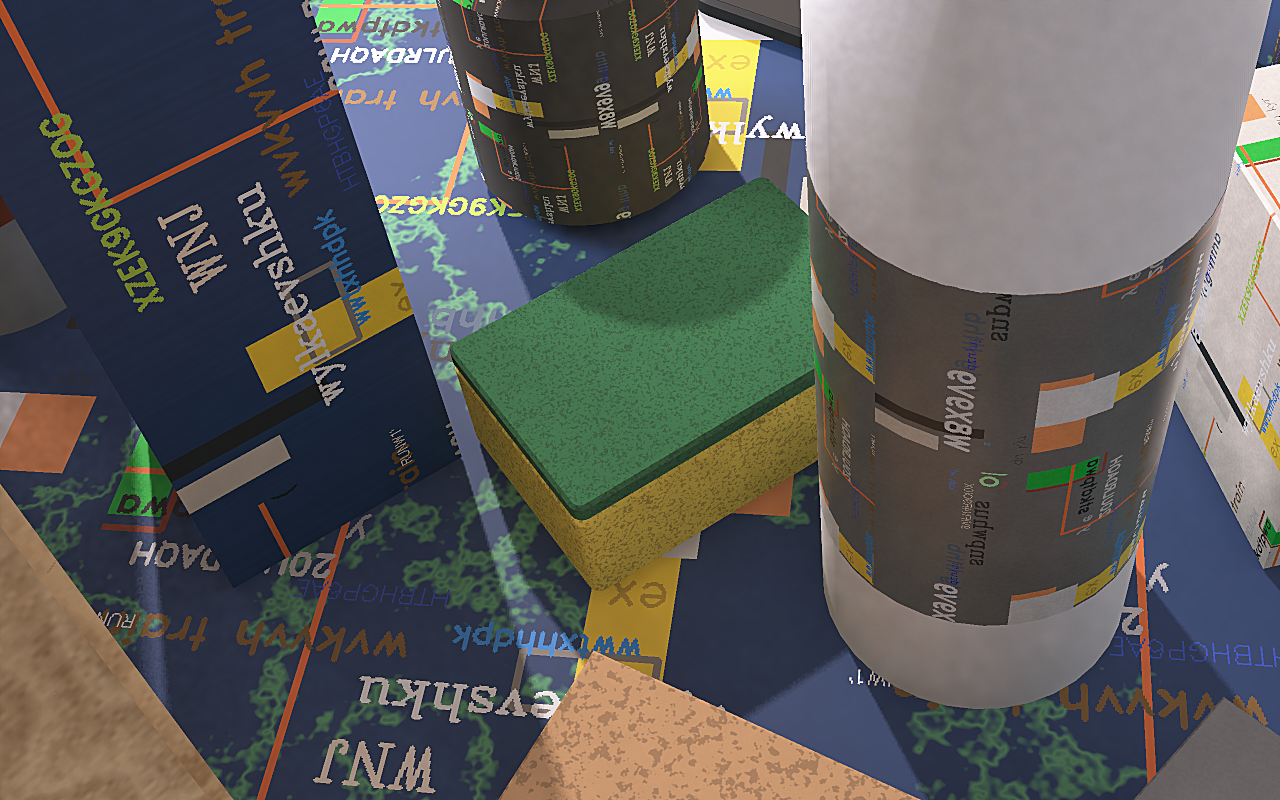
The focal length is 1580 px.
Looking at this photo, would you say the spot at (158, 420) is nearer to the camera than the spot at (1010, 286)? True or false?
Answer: false
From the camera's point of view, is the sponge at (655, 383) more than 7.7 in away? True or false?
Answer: true
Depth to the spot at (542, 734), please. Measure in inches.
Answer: 13.9 in
